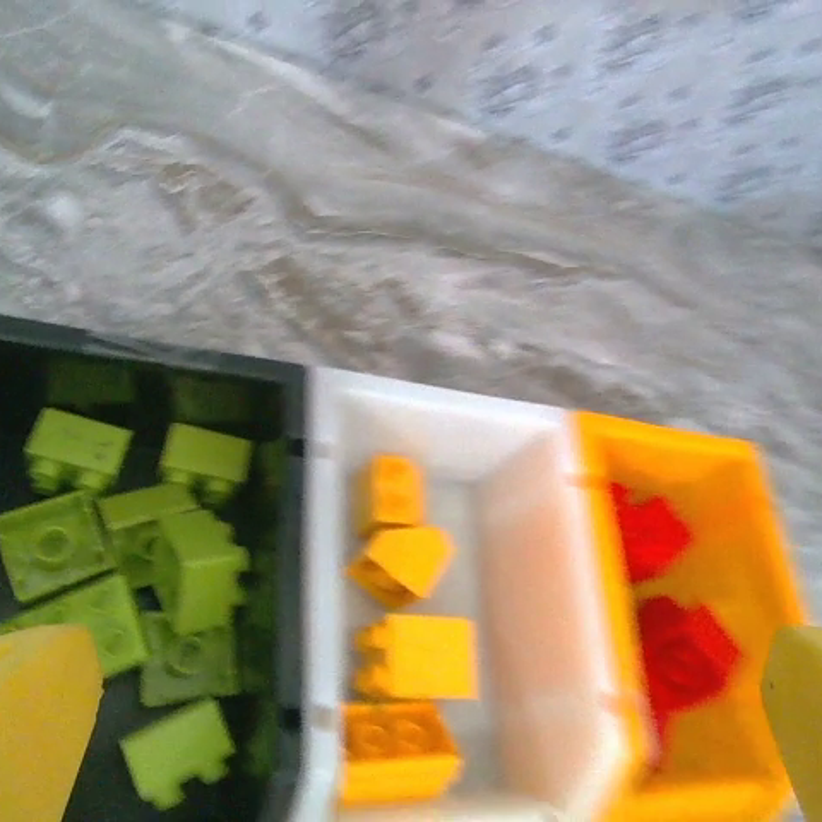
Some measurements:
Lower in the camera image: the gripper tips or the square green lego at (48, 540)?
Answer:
the gripper tips
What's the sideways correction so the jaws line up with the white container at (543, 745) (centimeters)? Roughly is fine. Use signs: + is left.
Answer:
-5
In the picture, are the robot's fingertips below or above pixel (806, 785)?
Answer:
above
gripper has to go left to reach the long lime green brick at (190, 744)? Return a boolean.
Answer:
true
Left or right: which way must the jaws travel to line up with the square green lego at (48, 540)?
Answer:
left
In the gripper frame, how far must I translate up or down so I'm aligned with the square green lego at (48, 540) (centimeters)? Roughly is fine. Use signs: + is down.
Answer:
8
